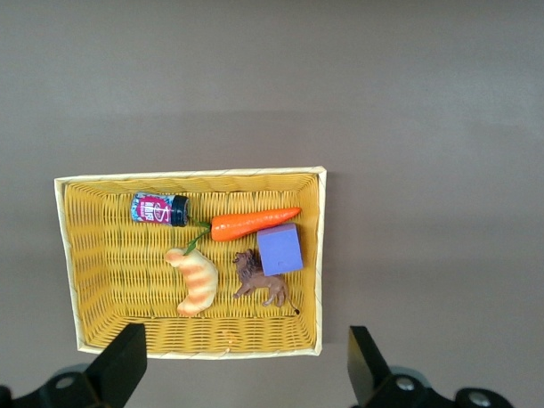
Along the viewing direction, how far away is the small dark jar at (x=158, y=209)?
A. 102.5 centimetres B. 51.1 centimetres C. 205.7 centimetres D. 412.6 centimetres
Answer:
B
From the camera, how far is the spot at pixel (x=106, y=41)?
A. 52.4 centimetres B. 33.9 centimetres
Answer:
A
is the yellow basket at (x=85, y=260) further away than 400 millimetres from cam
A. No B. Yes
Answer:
B
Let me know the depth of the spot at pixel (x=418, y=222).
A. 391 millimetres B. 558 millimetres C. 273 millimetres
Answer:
B
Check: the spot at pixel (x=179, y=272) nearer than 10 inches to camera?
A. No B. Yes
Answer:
A
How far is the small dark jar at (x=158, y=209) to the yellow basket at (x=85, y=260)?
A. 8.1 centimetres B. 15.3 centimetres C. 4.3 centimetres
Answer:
B
